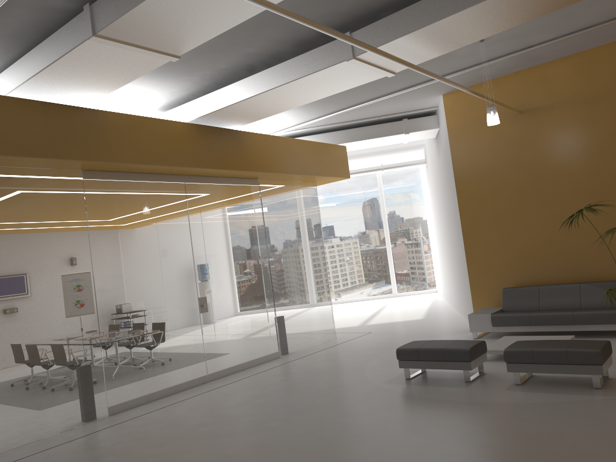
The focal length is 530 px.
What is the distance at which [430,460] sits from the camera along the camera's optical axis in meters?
4.26

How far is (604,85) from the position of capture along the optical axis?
28.1 feet

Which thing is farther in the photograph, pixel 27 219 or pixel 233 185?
pixel 233 185

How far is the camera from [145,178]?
7.94m

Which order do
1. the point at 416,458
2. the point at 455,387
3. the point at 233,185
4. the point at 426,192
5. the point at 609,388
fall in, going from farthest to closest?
the point at 426,192
the point at 233,185
the point at 455,387
the point at 609,388
the point at 416,458

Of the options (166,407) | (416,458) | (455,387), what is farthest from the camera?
(166,407)

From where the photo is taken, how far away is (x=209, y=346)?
27.8ft

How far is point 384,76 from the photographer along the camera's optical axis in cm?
716

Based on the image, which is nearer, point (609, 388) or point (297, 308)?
point (609, 388)

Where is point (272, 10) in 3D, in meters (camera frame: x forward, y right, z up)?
(4.34, -0.29, 1.79)

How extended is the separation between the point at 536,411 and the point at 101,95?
6.14m

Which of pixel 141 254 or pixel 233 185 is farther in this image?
pixel 233 185

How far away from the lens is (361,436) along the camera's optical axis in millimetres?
5013

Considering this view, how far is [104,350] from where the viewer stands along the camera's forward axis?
279 inches

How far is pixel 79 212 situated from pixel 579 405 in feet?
20.5

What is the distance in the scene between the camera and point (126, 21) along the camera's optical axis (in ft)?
16.2

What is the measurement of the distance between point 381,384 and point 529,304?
141 inches

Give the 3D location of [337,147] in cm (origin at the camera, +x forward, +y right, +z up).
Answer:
(1113, 62, 174)

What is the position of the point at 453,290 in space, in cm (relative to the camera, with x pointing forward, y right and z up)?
(1309, 357, -147)

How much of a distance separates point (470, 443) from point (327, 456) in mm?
1218

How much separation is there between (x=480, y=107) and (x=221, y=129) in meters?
4.77

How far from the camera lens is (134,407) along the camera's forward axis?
7307mm

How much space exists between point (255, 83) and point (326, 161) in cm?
365
